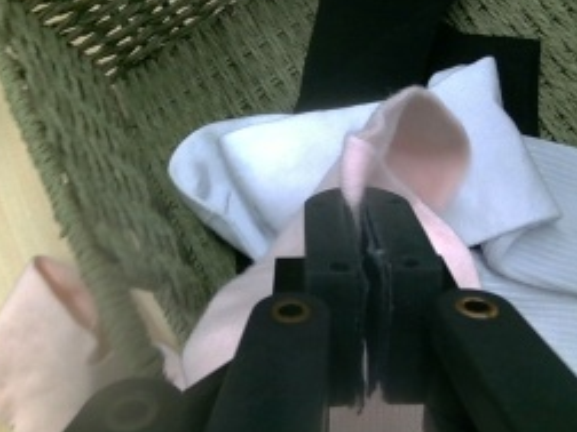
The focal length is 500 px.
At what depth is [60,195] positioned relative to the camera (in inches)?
6.22

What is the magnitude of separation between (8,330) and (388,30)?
0.249m

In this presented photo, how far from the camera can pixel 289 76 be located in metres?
0.274

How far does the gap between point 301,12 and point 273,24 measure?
1.7 cm

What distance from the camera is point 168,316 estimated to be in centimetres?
18.2

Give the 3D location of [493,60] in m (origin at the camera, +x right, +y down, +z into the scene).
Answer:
(0.097, -0.074, 0.228)

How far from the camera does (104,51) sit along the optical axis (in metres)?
0.269

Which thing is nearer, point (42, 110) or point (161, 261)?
point (42, 110)

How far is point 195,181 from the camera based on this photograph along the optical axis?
0.789ft

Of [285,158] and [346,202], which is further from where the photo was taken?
[285,158]

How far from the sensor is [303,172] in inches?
8.87

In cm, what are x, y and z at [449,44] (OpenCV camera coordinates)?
(8.4, -8.9, 25.1)

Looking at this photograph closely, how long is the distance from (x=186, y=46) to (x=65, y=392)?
200mm

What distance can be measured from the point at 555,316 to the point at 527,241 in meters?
0.035

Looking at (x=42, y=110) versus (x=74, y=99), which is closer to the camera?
(x=42, y=110)

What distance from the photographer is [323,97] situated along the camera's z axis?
0.853ft

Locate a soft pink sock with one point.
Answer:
(420,145)

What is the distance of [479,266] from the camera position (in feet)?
0.711
